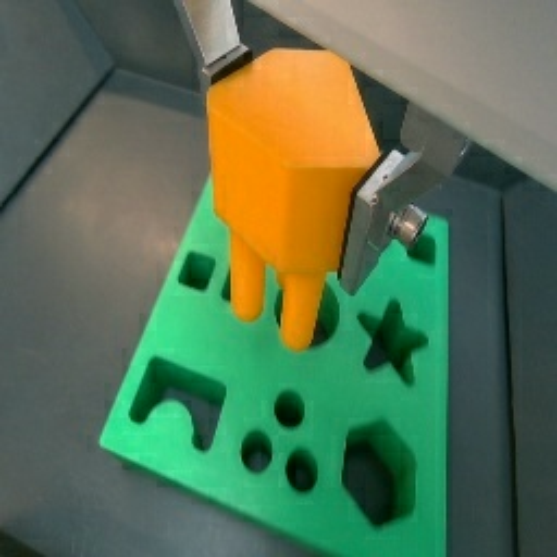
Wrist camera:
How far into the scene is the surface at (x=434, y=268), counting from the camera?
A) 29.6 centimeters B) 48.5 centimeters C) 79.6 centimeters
A
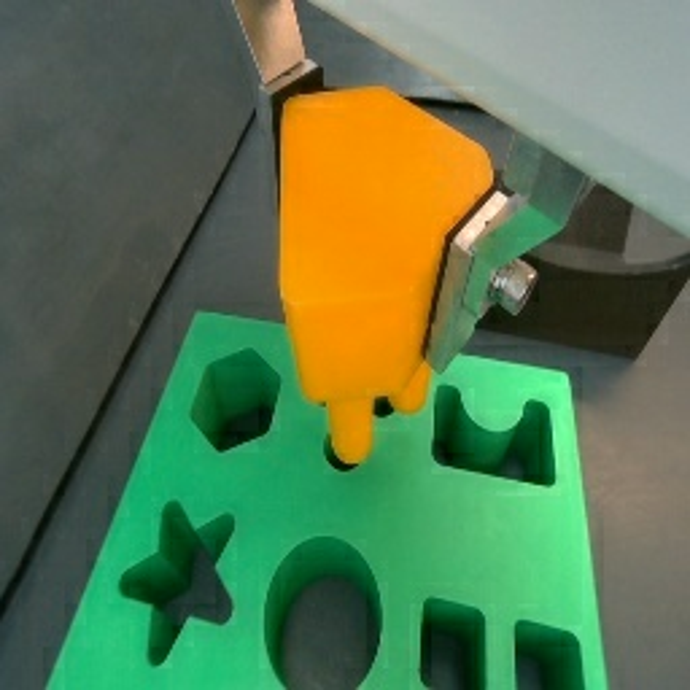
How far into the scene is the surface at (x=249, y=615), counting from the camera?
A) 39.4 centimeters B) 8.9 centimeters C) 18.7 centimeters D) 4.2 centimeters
C
